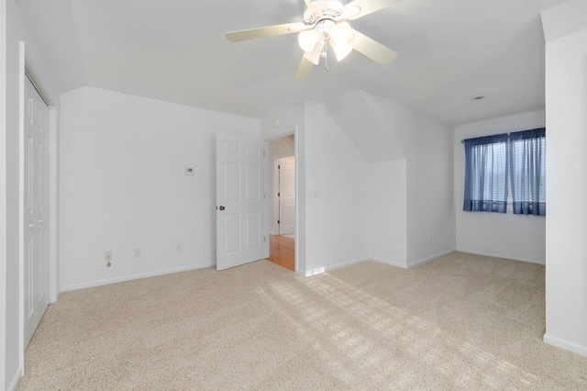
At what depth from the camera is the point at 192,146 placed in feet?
12.1

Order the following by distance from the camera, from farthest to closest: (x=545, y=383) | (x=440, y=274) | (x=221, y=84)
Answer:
(x=440, y=274) → (x=221, y=84) → (x=545, y=383)

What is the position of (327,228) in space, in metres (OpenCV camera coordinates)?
(0.49, 0.47, 3.71)

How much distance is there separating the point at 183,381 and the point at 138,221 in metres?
2.34

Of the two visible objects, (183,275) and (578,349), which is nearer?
(578,349)

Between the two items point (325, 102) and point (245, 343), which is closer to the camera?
point (245, 343)

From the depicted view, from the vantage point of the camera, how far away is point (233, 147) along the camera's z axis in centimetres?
382

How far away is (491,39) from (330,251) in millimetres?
2840

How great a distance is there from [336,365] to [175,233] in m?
2.75

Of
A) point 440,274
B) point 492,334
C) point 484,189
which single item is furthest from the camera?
point 484,189

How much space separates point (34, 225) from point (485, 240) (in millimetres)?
5937

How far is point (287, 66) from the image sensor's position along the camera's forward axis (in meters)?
2.51

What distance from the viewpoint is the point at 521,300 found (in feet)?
8.59

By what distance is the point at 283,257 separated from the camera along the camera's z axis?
438 centimetres

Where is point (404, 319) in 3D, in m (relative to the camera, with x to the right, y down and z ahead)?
(0.97, 1.08, 2.25)

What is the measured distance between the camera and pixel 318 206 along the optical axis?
142 inches

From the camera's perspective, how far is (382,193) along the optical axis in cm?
410

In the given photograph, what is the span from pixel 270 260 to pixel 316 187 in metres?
1.48

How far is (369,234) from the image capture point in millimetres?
4281

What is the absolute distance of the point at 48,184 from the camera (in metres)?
2.53

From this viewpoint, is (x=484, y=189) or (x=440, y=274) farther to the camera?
(x=484, y=189)

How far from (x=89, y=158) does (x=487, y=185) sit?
19.2 ft

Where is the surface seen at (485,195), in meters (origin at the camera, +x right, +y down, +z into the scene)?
(3.29, 0.01, 4.42)
